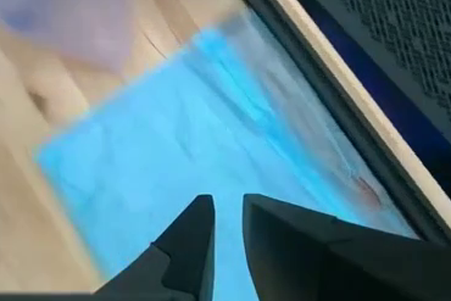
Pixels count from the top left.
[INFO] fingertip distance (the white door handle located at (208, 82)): Not found.
